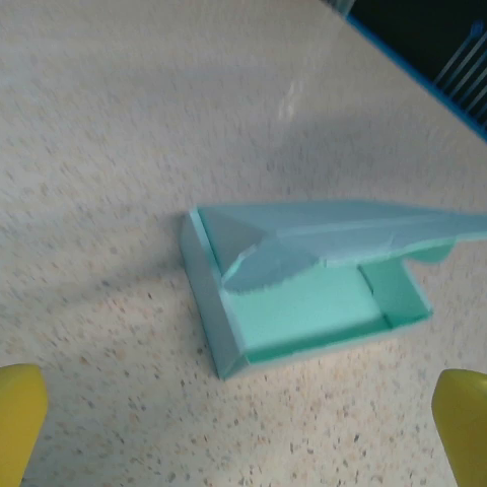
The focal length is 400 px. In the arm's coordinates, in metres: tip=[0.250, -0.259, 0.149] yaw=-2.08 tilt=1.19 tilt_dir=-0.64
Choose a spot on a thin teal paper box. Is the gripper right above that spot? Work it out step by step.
Thin teal paper box: at (248, 253)
Going straight down, the gripper lands at: (148, 483)
Offset right in the image ≈ 0.016 m
Offset up in the image ≈ 0.074 m
Image right, in the arm's axes = (cos(yaw), sin(yaw)) = (cos(-2.08), sin(-2.08)) = (-0.487, -0.873)
Image up, in the arm's axes = (-sin(yaw), cos(yaw)) = (0.873, -0.487)
Move = offset right · image right + offset up · image up = 0.016 · (-0.487, -0.873) + 0.074 · (0.873, -0.487) = (0.057, -0.050) m
New position = tip + move = (0.250, -0.259) + (0.057, -0.050) = (0.307, -0.309) m
Length of the move = √(0.057² + (-0.050)²) = 0.076 m
Lined up (within 0.02 m)? 0.076 ≥ 0.02, so no
